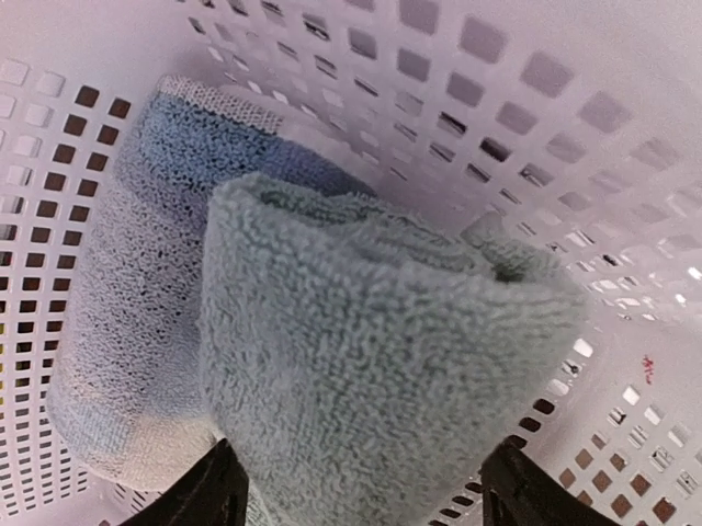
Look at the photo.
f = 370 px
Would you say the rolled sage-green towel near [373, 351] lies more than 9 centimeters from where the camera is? No
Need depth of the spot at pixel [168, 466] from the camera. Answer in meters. The spot at pixel [168, 466] sits about 0.101 meters away.
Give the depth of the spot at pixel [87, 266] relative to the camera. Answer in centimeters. I'd say 9.5 centimeters.
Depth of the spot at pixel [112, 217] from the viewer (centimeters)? I'd estimate 9.3 centimeters.
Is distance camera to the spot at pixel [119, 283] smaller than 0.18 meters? Yes
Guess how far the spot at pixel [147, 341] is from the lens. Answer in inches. 3.6 inches or so.
